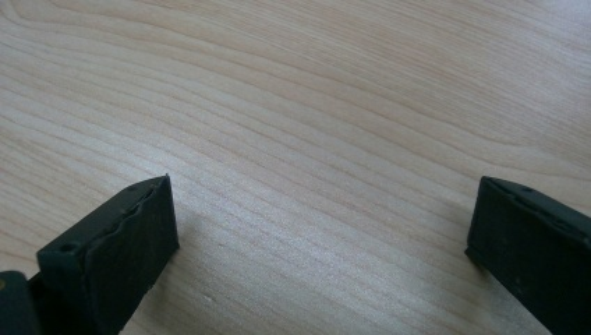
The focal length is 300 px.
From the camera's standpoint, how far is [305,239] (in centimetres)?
9.7

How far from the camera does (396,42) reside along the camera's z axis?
0.135 metres

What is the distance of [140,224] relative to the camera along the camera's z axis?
0.069m

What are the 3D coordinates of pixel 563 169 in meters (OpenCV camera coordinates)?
(0.096, 0.000, 0.107)

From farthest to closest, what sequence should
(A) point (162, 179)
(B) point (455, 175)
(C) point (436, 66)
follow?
(C) point (436, 66) → (B) point (455, 175) → (A) point (162, 179)

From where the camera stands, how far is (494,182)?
7.6 centimetres

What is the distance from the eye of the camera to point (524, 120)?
11.6 cm

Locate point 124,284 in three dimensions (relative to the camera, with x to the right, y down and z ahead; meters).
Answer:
(-0.036, 0.025, 0.064)

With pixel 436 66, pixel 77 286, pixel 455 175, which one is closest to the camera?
pixel 77 286

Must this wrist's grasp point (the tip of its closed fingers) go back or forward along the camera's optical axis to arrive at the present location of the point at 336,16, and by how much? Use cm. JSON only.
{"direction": "forward", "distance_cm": 3.0}

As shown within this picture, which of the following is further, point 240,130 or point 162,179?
point 240,130

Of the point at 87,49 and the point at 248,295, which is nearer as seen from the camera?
the point at 248,295

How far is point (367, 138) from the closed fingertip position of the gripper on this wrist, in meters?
0.026

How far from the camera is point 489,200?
0.076m

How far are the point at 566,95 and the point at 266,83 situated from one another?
121mm

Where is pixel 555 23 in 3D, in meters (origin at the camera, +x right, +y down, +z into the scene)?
(0.122, -0.068, 0.140)

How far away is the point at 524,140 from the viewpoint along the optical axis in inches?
4.42

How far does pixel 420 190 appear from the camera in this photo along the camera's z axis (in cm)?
10.4

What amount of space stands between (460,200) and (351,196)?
3.7 cm

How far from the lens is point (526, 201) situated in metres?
0.067

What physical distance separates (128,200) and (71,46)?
4.24 inches

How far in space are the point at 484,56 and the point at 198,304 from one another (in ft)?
0.487

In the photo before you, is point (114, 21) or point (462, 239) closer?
point (462, 239)

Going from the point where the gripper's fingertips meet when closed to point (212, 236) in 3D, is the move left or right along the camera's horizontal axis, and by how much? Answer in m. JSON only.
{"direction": "left", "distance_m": 0.035}

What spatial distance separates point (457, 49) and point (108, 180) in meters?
0.152

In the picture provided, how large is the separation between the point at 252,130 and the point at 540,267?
9.2cm

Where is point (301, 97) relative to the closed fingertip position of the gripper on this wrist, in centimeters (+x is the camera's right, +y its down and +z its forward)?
(-0.6, -3.7, 0.9)
